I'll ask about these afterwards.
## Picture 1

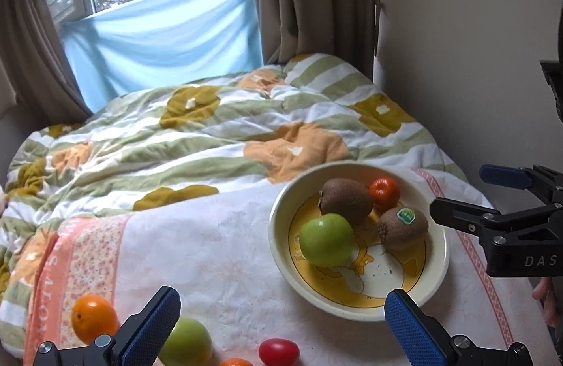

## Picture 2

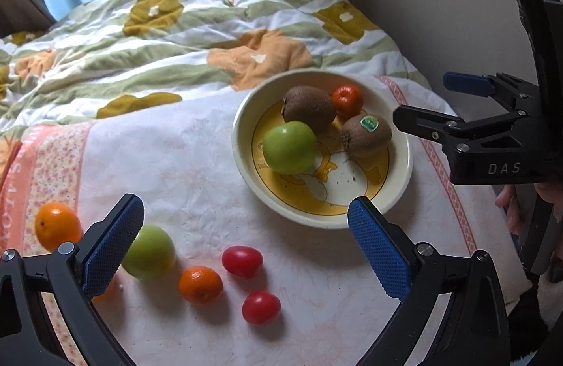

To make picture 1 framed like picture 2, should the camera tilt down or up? Down
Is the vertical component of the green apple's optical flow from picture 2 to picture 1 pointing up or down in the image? Down
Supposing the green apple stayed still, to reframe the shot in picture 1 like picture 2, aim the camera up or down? Down
